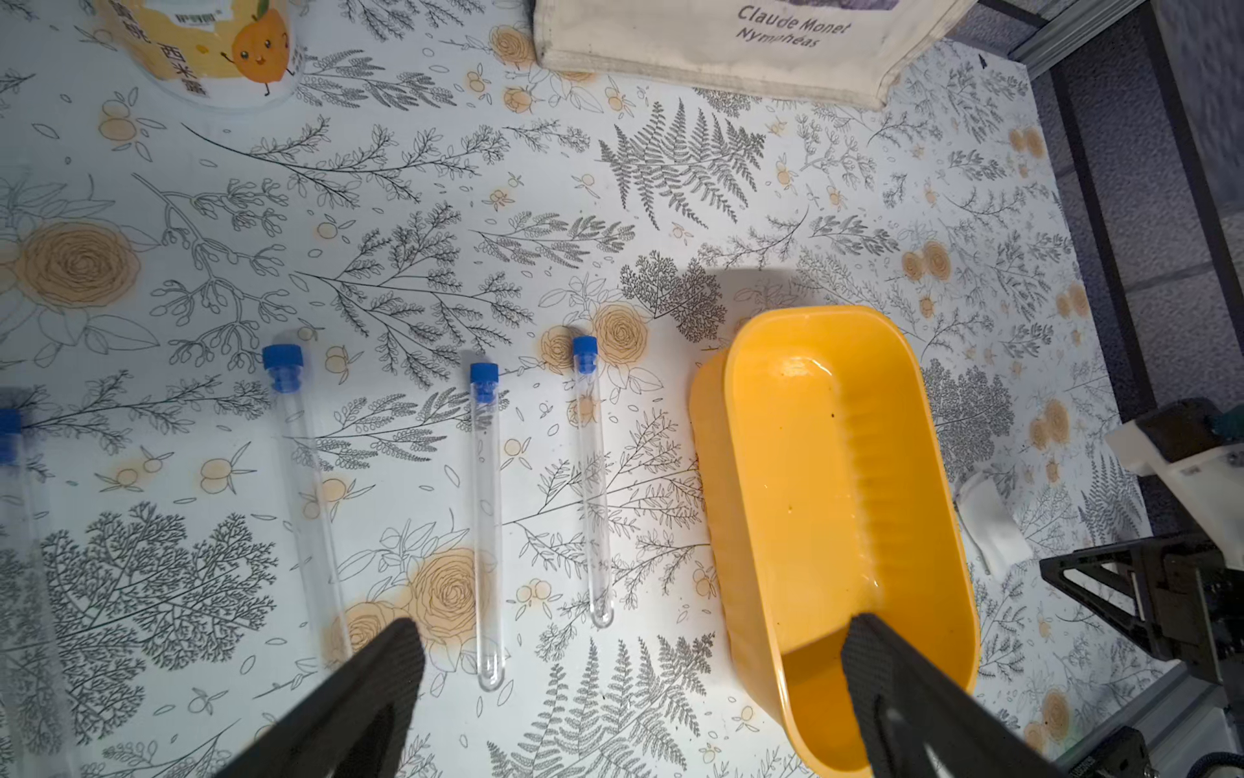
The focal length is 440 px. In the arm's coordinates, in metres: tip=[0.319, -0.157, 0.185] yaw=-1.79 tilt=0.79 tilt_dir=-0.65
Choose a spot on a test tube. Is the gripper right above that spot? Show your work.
Test tube: at (585, 344)
Spot straight below the gripper: (512, 551)
Gap right in the image: about 0.035 m
Gap up in the image: about 0.113 m
Image right, in the arm's axes = (cos(yaw), sin(yaw)) = (cos(-1.79), sin(-1.79)) = (-0.217, -0.976)
Image up, in the arm's axes = (-sin(yaw), cos(yaw)) = (0.976, -0.217)
Move = gap right * image right + gap up * image up = 0.035 * (-0.217, -0.976) + 0.113 * (0.976, -0.217) = (0.103, -0.059) m
Target = tip + move = (0.319, -0.157) + (0.103, -0.059) = (0.422, -0.216) m
Length of the move = sqrt(0.103^2 + (-0.059)^2) = 0.119 m
Lined up (within 0.02 m)? 0.119 >= 0.02, so no
